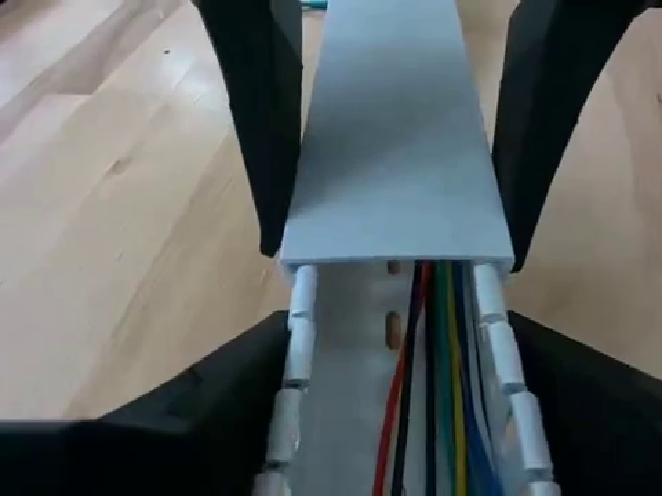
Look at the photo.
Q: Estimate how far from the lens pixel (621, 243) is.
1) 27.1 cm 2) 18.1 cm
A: 2
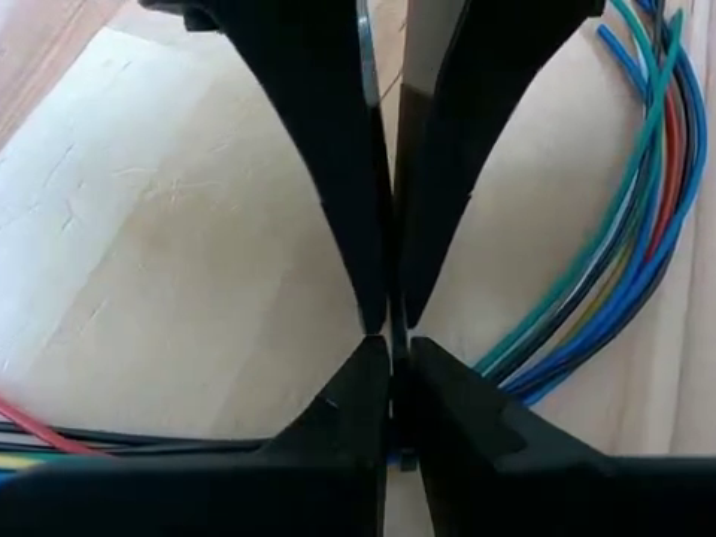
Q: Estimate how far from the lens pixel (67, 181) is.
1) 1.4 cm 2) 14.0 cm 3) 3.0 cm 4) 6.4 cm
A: 2
